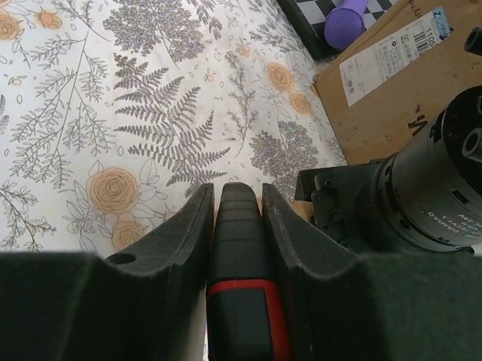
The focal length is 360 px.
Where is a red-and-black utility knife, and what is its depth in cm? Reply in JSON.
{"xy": [246, 326], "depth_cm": 7.6}
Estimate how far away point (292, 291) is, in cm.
6.5
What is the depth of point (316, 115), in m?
0.43
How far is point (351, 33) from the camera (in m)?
0.44
